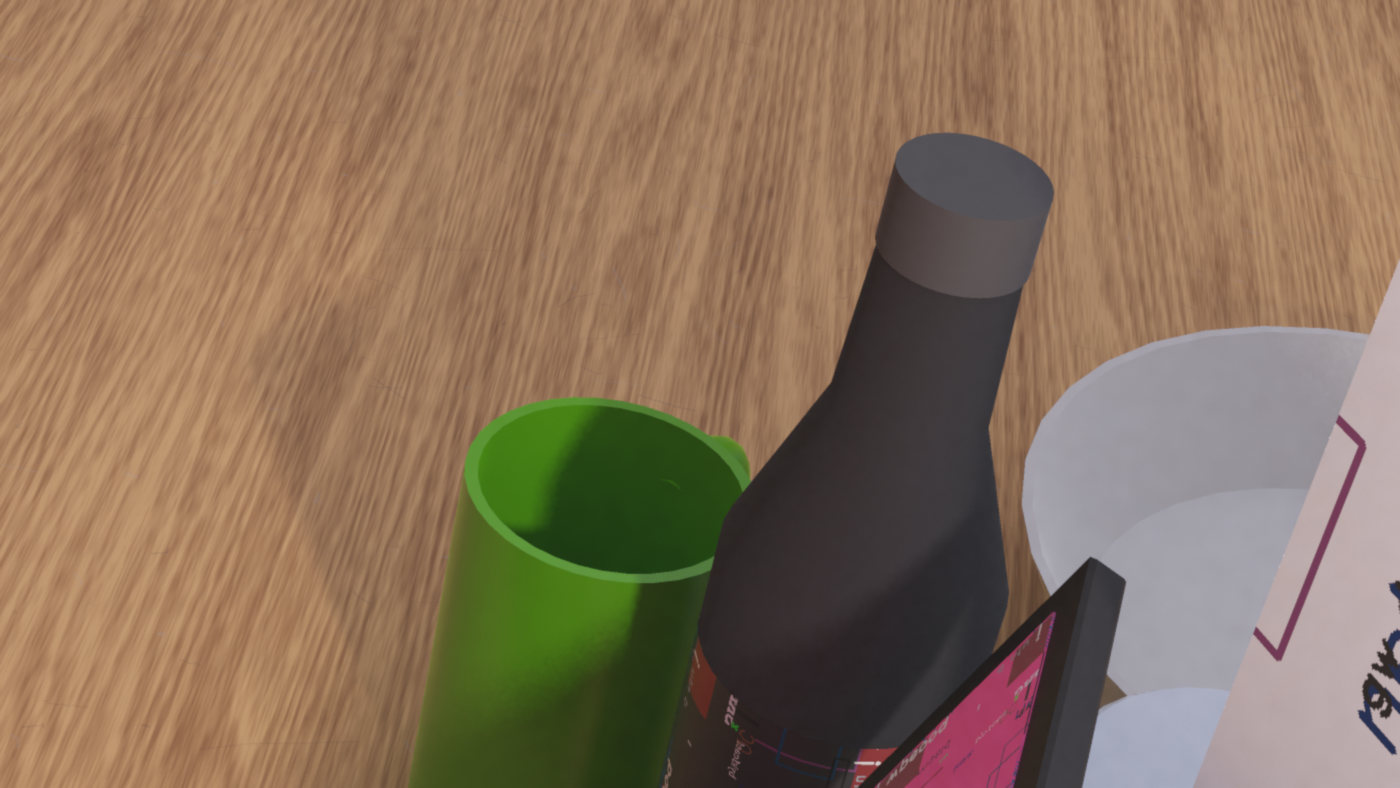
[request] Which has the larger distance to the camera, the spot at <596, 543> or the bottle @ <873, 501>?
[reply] The spot at <596, 543> is deeper.
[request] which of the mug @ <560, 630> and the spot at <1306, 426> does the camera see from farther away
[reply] the spot at <1306, 426>
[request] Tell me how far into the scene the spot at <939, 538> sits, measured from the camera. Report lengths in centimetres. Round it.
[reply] Roughly 55 centimeters from the viewpoint.
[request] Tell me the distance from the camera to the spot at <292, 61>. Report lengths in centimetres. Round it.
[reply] Somewhere near 98 centimeters.
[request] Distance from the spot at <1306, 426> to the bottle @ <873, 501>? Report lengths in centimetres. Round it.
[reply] They're about 36 centimeters apart.
